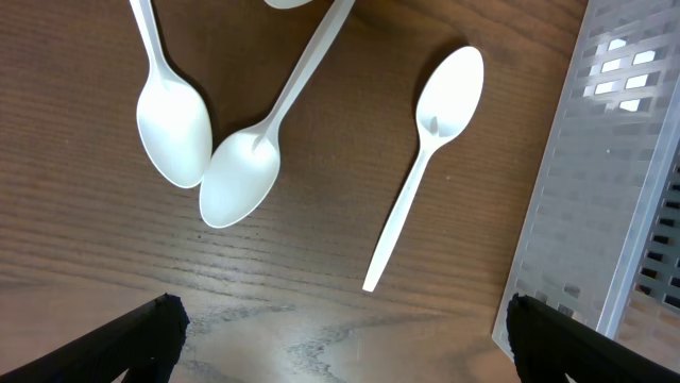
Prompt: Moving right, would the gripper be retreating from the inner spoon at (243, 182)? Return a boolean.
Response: true

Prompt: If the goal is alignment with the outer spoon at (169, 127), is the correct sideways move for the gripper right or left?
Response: left

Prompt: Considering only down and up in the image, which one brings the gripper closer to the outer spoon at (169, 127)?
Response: up

